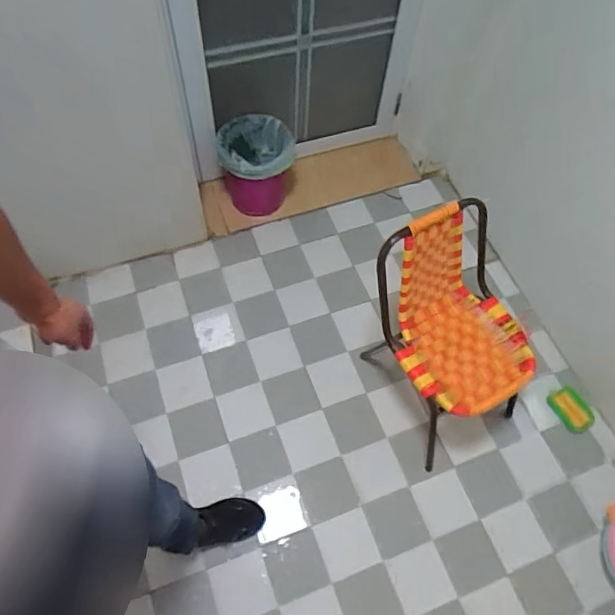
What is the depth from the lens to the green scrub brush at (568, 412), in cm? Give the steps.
Opposite edges: (555, 390), (588, 429)
Real span across the view ≈ 16.4 cm
Span in the image = sqrt((588 - 555)^2 + (429 - 390)^2) = 51 px
Focal length ≈ 510 px
Distance = focal length * real span / span in the image = 510 * 16.4 / 51 = 164.0 cm
